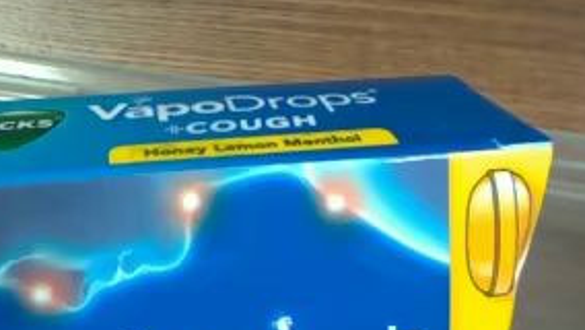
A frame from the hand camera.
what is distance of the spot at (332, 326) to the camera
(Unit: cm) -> 7.1 cm
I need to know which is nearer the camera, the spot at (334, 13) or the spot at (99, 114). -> the spot at (99, 114)
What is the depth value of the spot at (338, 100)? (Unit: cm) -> 7.9 cm
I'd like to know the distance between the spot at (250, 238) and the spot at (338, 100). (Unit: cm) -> 2.2 cm
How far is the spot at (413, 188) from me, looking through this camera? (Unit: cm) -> 6.9 cm
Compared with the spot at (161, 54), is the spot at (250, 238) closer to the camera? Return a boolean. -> true
